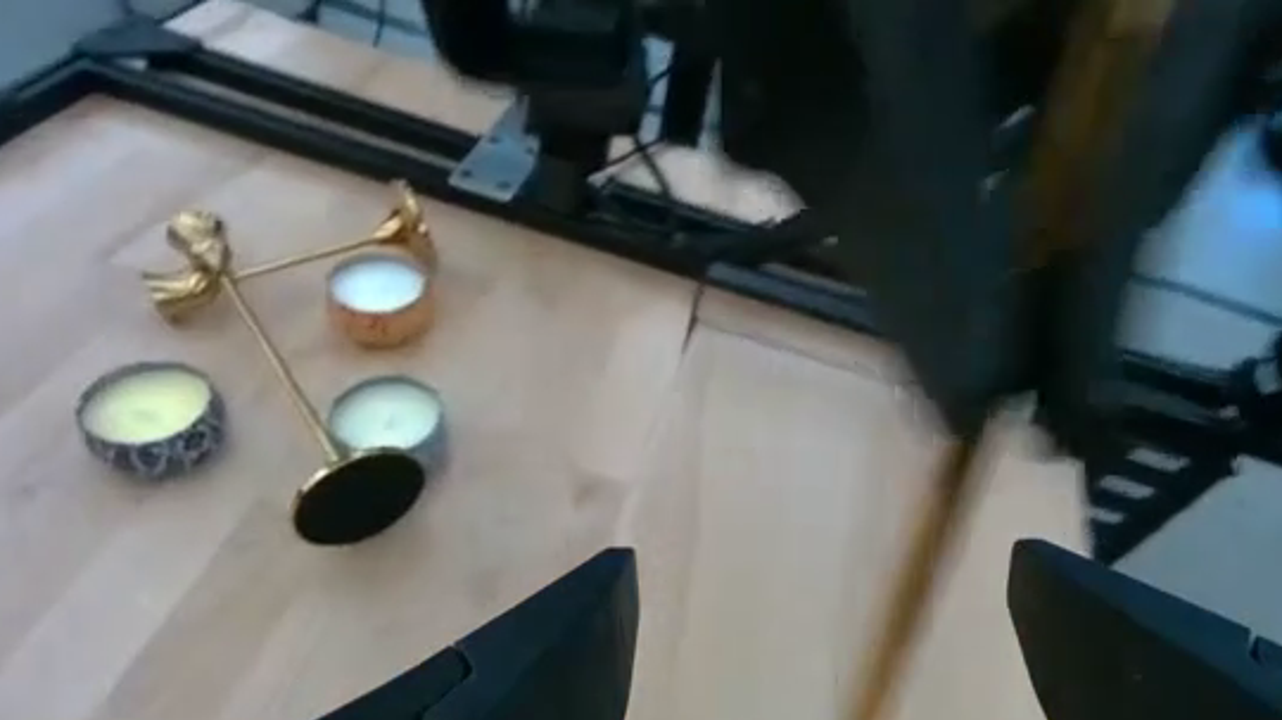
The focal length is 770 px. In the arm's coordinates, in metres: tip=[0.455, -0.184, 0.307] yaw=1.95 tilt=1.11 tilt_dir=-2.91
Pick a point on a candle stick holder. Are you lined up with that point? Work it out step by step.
Candle stick holder: at (359, 490)
Where the gripper would land, going straight down: (819, 569)
Gap right in the image ≈ -0.140 m
Gap up in the image ≈ 0.181 m
Image right, in the arm's axes = (cos(yaw), sin(yaw)) = (cos(1.95), sin(1.95)) = (-0.370, 0.929)
Image up, in the arm's axes = (-sin(yaw), cos(yaw)) = (-0.929, -0.370)
Move = gap right · image right + gap up · image up = -0.140 · (-0.370, 0.929) + 0.181 · (-0.929, -0.370) = (-0.116, -0.197) m
Target = tip + move = (0.455, -0.184) + (-0.116, -0.197) = (0.339, -0.381) m
Length of the move = √((-0.116)² + (-0.197)²) = 0.229 m
Lined up (within 0.02 m)? 0.229 ≥ 0.02, so no
